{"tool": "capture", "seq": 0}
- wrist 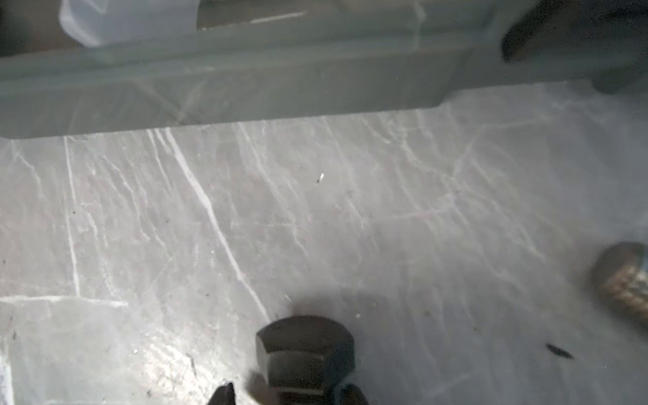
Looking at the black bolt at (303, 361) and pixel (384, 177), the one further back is pixel (384, 177).
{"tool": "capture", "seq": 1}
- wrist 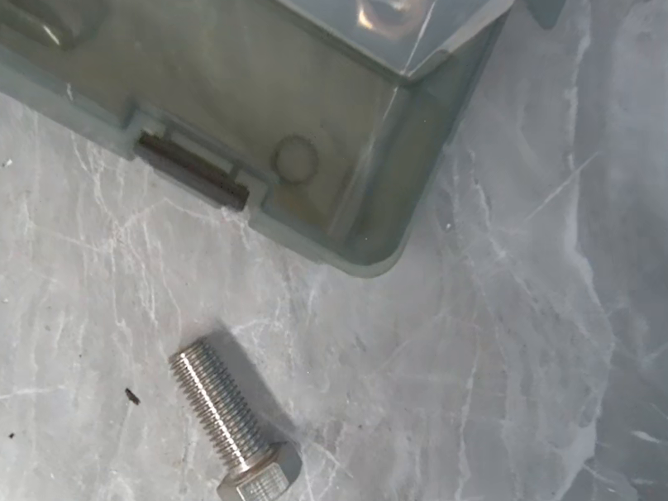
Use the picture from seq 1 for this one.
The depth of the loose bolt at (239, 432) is 15.9cm.
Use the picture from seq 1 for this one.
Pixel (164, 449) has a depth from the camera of 16.8cm.
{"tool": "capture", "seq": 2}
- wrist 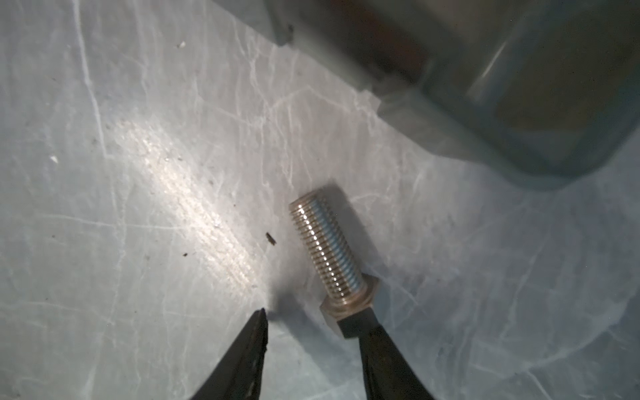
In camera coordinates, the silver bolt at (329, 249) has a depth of 8.3cm.
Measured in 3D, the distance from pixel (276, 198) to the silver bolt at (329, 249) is 3.0cm.
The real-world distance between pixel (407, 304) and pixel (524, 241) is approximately 5.6cm.
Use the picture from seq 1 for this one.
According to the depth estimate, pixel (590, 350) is 21.2cm from the camera.
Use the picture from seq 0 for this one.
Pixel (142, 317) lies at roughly 11.4cm from the camera.
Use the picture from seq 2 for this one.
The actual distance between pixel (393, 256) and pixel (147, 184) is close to 10.8cm.
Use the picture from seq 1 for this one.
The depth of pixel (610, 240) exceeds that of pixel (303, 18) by 3.2cm.
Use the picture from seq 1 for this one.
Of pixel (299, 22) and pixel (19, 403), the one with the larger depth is pixel (299, 22).
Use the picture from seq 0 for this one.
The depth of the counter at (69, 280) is 11.9cm.
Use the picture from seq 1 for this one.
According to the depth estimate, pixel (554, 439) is 20.7cm from the camera.
